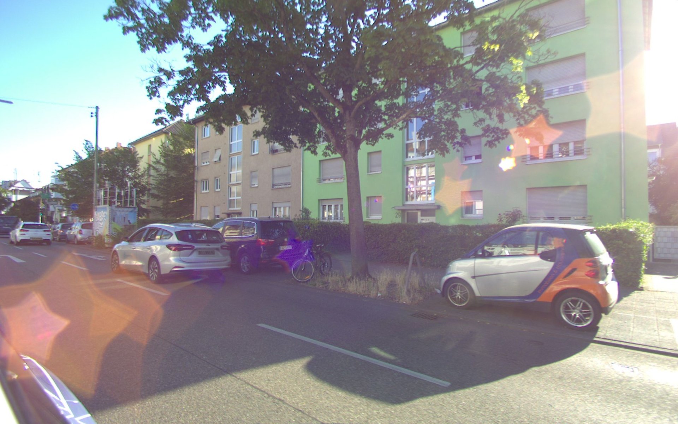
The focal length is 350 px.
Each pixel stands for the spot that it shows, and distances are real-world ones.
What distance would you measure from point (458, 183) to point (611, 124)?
653cm

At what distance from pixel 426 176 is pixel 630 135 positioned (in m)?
10.8

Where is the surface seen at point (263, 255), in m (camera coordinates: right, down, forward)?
(-2.04, 1.28, 10.29)

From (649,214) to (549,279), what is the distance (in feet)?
38.2

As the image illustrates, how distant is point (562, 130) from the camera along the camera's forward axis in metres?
15.5

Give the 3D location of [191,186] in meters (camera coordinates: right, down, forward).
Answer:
(-15.00, -2.50, 37.24)

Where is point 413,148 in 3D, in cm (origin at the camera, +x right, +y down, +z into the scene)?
(457, -346, 2021)

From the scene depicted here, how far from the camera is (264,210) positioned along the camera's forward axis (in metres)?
29.2

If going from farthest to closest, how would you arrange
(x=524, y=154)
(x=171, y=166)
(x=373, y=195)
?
(x=171, y=166), (x=373, y=195), (x=524, y=154)

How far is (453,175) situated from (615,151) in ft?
21.6

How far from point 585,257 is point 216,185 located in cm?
3377

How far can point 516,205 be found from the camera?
16353 millimetres

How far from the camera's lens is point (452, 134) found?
443 inches

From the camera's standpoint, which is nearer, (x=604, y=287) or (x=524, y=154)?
(x=604, y=287)

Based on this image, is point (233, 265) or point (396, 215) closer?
point (233, 265)

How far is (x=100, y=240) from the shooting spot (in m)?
20.9

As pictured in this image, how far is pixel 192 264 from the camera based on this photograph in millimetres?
7752

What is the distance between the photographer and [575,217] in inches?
593

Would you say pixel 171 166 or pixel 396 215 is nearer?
pixel 396 215

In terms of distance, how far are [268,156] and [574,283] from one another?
26049 mm

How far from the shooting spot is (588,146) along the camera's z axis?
1464 centimetres

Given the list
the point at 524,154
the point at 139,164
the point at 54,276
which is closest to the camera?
the point at 54,276

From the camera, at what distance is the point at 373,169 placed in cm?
2216
